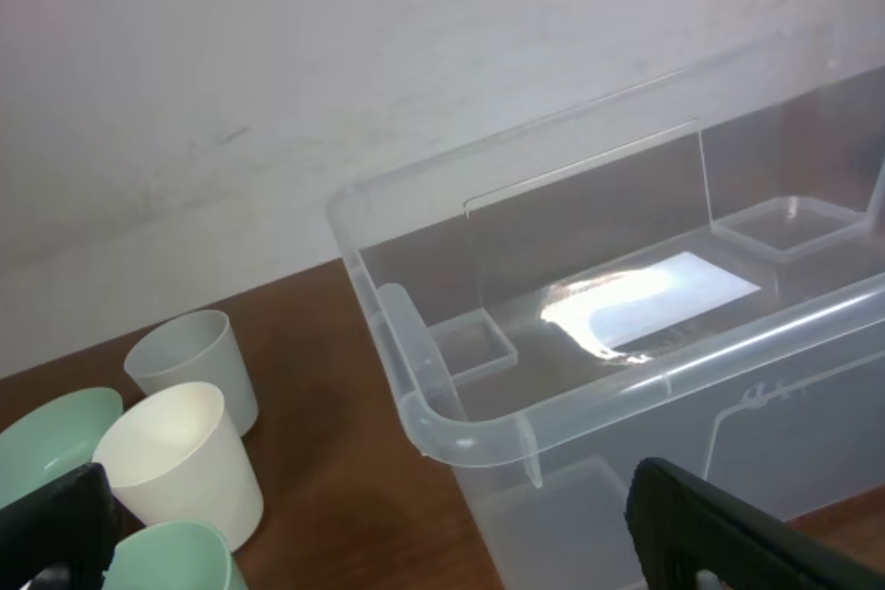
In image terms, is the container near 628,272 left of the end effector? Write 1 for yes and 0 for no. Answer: 0
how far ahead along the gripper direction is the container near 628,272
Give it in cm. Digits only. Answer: 32.5
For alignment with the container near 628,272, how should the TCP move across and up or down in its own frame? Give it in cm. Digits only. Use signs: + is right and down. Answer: [20.0, 9.7]
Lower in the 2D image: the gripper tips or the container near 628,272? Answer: the gripper tips
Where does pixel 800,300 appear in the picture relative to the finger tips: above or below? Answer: above
